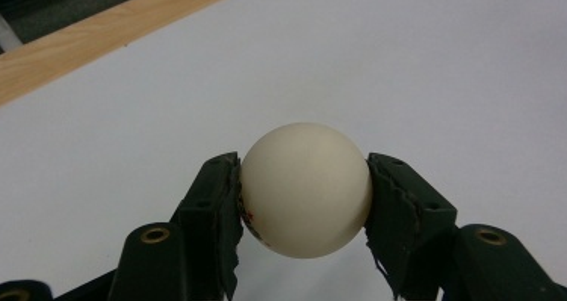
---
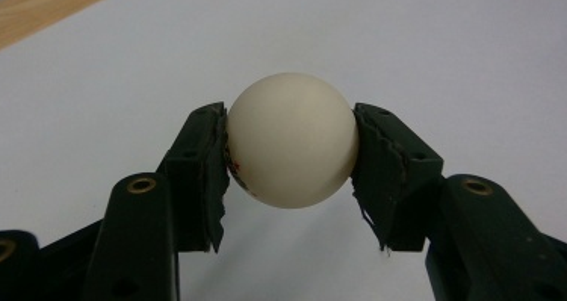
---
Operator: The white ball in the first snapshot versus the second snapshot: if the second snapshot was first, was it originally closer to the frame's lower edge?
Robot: no
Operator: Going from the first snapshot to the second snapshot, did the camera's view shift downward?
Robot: yes
